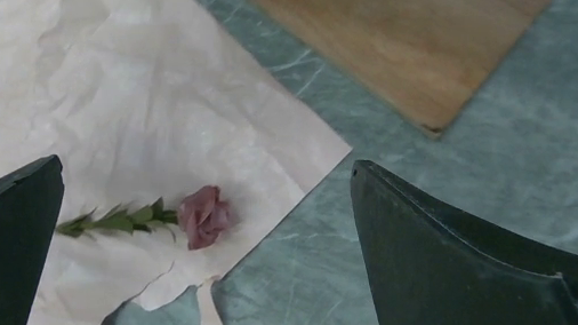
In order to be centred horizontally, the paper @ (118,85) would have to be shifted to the right.
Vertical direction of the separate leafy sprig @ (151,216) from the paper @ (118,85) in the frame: down
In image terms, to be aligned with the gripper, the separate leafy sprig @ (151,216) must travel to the right.
